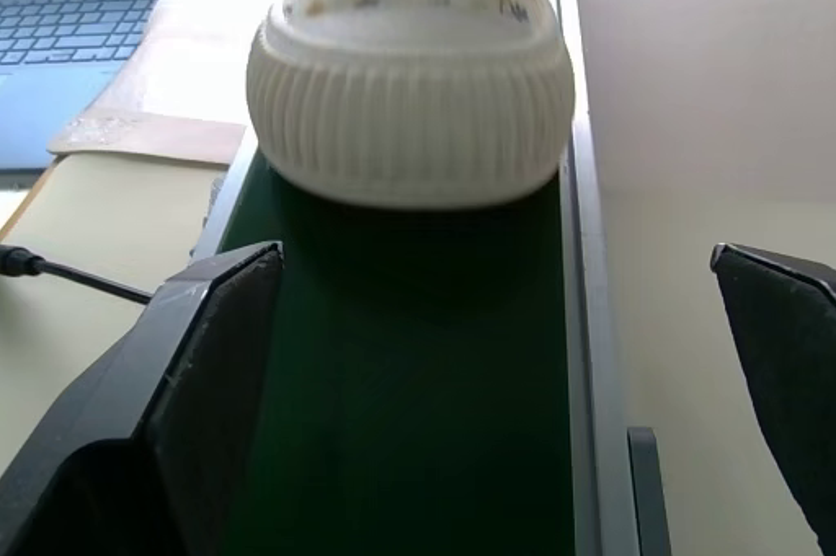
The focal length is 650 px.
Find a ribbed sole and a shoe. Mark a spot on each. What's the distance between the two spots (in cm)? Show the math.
Ribbed sole: pixel (397, 132), depth: about 12.6 cm
Shoe: pixel (412, 77), depth: about 12.2 cm
Offset across the image: about 1.0 cm
Depth offset = 12.6 - 12.2 = 0.4 cm
Total distance = sqrt(offset across the image^2 + depth offset^2) = sqrt(1.0^2 + 0.4^2) = 1.1 cm
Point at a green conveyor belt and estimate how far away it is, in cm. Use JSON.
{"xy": [423, 390], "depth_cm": 12.0}
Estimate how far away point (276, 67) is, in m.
0.13
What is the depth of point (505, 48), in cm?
12.8
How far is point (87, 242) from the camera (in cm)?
23.7
